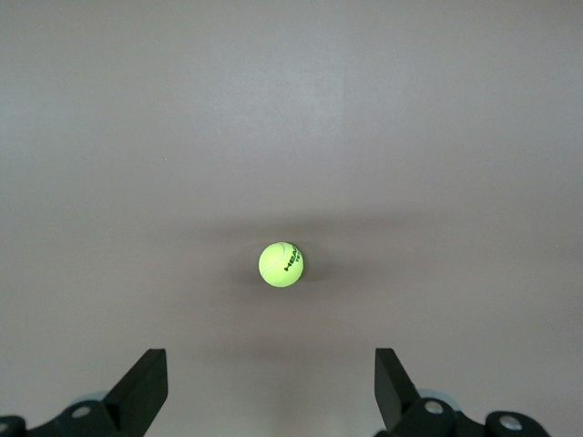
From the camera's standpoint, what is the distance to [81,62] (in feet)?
1.675

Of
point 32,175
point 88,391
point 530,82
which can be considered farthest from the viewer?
point 88,391

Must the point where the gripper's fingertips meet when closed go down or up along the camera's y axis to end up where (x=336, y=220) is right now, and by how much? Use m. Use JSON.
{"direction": "up", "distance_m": 0.065}

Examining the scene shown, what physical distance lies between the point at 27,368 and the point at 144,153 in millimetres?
443

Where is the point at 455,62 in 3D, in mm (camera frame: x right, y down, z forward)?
(228, -226, 494)

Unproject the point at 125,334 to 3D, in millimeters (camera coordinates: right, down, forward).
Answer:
(-288, 191, 597)

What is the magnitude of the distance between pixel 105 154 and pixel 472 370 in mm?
688

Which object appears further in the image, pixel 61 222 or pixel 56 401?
pixel 56 401

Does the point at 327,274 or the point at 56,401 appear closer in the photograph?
the point at 327,274

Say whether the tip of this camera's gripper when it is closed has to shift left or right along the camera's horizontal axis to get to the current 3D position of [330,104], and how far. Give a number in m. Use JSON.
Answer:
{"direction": "right", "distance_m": 0.062}

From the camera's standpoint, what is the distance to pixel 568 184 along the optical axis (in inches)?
20.60

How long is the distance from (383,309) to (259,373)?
23.9 cm

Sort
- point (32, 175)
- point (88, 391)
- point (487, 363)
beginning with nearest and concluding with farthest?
1. point (32, 175)
2. point (487, 363)
3. point (88, 391)

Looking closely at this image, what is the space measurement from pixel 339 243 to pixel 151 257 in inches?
11.87

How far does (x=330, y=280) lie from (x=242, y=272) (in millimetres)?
141

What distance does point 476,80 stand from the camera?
49.8 cm

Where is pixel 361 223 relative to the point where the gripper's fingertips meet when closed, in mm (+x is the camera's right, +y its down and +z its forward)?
(113, -61, 381)

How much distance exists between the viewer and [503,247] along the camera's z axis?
545 millimetres

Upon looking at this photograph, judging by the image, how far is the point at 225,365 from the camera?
602 mm

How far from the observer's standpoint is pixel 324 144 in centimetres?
52.3

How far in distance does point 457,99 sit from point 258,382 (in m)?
0.552

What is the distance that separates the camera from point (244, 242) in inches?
21.96

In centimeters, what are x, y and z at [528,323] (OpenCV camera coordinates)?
(38.0, 16.4, 56.7)

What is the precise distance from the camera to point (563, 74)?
1.618 ft

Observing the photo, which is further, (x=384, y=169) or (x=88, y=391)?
(x=88, y=391)

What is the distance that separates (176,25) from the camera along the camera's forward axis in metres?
0.496

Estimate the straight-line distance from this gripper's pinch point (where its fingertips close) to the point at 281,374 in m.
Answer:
0.482
